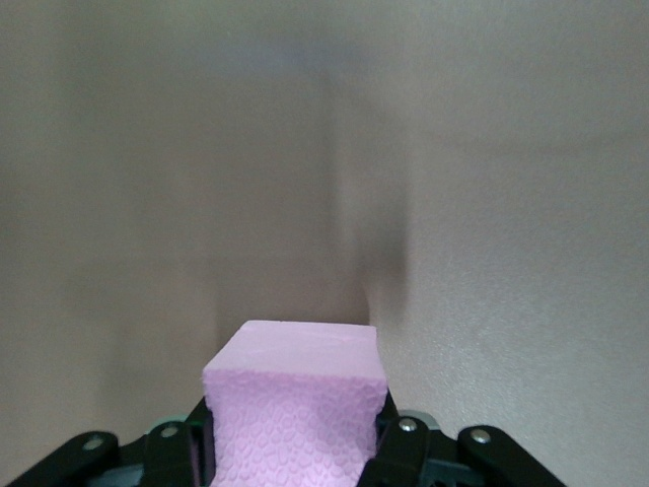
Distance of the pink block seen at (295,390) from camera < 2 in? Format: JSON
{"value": false}
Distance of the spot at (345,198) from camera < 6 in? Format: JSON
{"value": false}
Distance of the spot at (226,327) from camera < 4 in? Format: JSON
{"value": false}
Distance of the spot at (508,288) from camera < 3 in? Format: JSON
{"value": false}
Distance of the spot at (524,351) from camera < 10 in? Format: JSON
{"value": true}
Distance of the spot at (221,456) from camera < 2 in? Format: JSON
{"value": false}
